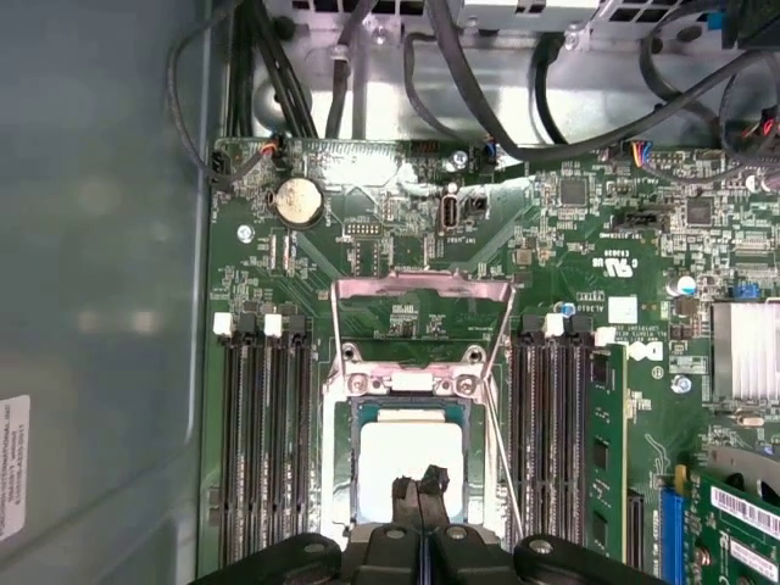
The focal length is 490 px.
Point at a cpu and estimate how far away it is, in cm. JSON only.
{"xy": [390, 450], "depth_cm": 20.4}
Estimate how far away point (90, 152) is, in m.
0.130
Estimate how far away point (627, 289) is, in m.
0.217
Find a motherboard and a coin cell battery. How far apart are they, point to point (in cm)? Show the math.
Motherboard: pixel (585, 244), depth: about 21.8 cm
Coin cell battery: pixel (295, 201), depth: about 21.1 cm
Offset in the image plane: about 13.1 cm
Depth offset = 21.8 - 21.1 = 0.7 cm
Total distance = sqrt(offset in the image plane^2 + depth offset^2) = sqrt(13.1^2 + 0.7^2) = 13.1 cm
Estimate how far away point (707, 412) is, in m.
0.215
